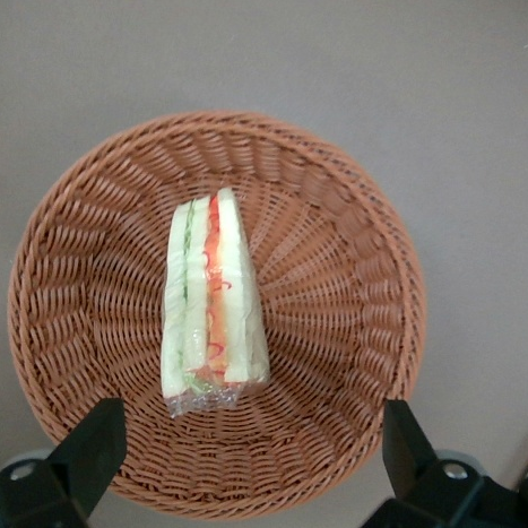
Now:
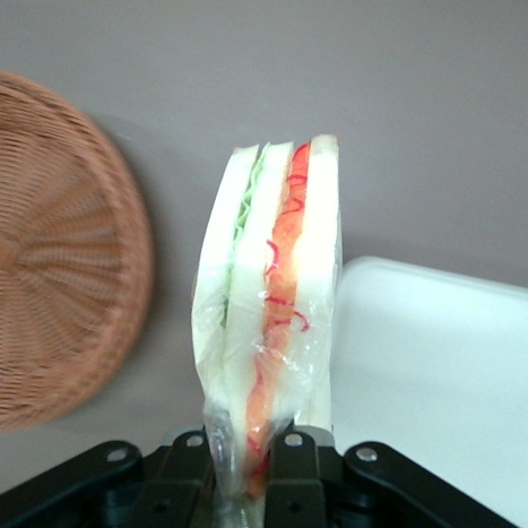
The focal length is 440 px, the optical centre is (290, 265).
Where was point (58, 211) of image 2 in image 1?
[297, 287]
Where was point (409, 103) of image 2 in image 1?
out of view
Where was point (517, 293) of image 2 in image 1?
out of view
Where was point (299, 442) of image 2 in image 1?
on the gripper
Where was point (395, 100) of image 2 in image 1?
out of view
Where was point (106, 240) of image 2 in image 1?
[340, 332]
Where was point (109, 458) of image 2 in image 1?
on the gripper
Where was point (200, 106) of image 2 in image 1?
[475, 222]
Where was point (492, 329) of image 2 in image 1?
out of view
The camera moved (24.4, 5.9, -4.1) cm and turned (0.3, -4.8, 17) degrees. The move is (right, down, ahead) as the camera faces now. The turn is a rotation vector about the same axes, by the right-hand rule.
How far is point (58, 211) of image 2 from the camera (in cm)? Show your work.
Match in image 1: (297, 287)
Lens distortion: small
Corrected for the turn = (297, 287) rotated by (-0.3, 4.8, -17) degrees = (340, 281)
Shift in x = 340 − 58 = 282 px
Pixels from centre = 340 − 290 = 50 px
Depth = (focal length × move right − pixels from centre × move ahead) / shift = (440 × 24.4 − 50 × (-4.1)) / 282 = (10736 − (-205)) / 282 = 10941 / 282 = 38.8 cm
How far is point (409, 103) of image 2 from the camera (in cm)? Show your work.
Match in image 1: out of view, so can't triangulate
Depth by eye ≈ 38.3 cm
